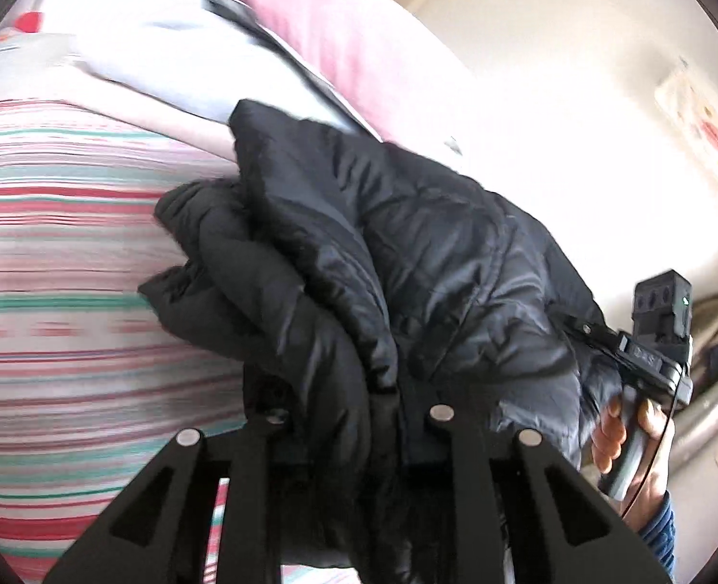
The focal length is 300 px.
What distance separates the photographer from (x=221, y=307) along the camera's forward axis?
0.350 feet

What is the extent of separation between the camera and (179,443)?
0.207ft

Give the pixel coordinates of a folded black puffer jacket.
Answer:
(417, 270)

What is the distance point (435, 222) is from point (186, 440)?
14.9cm

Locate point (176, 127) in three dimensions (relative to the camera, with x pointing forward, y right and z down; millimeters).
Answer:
(320, -260, -232)

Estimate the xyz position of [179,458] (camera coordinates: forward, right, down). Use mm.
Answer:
(57, -45, 42)

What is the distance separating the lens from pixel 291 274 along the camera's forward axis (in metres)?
0.100

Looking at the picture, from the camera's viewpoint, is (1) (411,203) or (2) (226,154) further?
(2) (226,154)

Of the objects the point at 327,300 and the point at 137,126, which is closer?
the point at 327,300

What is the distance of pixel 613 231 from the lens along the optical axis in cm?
105.4

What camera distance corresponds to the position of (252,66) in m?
0.310

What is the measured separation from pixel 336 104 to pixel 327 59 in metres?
0.074

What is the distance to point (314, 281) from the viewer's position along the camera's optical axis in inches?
3.91

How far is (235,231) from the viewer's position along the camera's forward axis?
0.111m

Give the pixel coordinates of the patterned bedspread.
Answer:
(71,281)

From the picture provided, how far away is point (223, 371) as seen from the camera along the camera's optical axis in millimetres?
205

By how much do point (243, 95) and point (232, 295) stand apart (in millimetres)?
364

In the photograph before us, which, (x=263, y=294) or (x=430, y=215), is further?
(x=430, y=215)

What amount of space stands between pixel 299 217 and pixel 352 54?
389 millimetres
